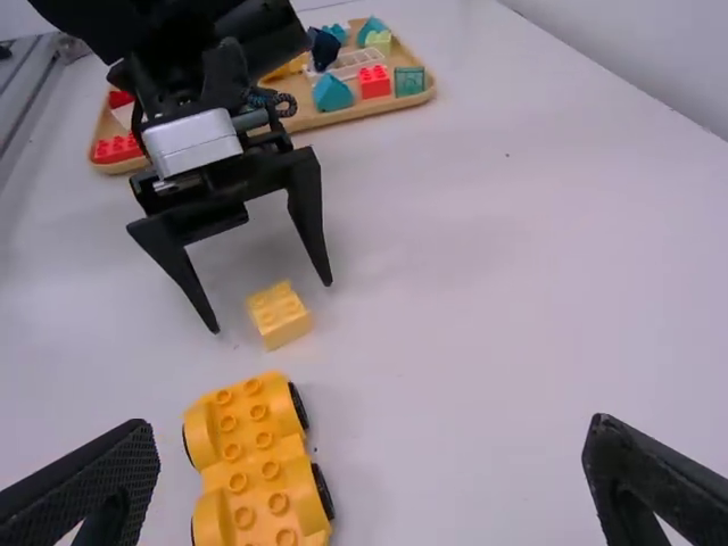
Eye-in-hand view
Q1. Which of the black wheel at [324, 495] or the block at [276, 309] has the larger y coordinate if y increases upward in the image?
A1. the block

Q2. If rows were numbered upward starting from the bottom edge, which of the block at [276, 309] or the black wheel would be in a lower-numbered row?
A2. the black wheel

